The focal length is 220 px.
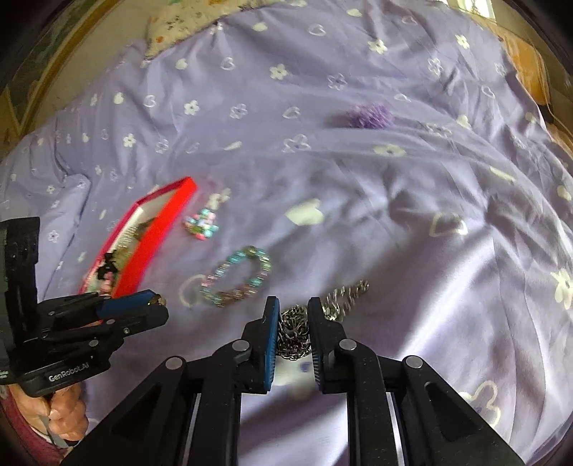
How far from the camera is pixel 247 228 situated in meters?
0.24

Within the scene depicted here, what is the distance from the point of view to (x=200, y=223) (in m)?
0.26

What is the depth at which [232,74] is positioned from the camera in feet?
1.38

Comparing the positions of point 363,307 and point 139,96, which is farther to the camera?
point 139,96

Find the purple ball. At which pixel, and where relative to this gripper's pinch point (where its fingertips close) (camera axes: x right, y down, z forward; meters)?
(369, 114), offset (0.120, -0.239, 0.153)

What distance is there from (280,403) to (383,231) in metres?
0.15

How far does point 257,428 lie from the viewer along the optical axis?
9.7 centimetres

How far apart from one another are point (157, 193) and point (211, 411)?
0.45 metres

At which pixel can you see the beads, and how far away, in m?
[202, 223], 0.256 m

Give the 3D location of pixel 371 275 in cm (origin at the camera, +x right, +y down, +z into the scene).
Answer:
(5.9, 2.2, 15.4)

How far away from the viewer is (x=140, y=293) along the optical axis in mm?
155

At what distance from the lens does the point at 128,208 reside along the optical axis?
44.3 cm

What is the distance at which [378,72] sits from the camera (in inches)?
13.44

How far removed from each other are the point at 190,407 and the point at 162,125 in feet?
2.14

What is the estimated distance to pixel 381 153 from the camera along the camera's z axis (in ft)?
0.78

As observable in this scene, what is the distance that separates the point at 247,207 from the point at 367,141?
18.9cm

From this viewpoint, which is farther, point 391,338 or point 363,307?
point 363,307

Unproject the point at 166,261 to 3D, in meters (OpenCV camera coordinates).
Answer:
(-0.158, 0.020, 0.248)

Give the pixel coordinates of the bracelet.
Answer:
(237, 276)

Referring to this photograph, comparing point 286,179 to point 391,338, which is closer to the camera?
point 391,338

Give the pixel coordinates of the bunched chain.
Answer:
[295,331]
